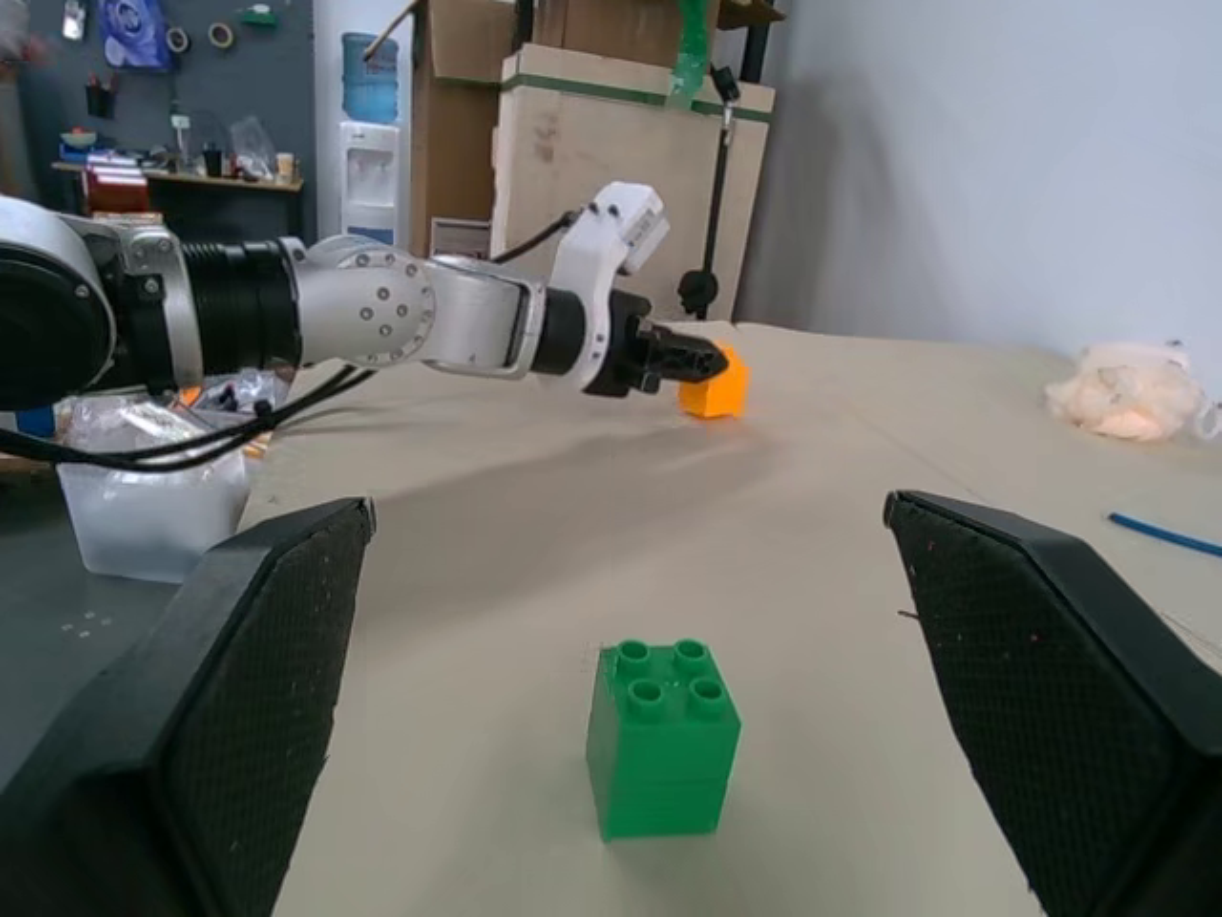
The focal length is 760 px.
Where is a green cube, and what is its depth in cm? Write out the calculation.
Position in the image: (661, 740)
Edge pixels: (663, 644), (663, 835)
Size in pixels = 835 − 644 = 191 px
Real size ≈ 4.9 cm
Distance = focal length × real size / size in pixels = 760 × 4.9 / 191 = 19.5 cm
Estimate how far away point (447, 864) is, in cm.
18.2
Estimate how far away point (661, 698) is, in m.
0.183
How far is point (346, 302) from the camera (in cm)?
32.5
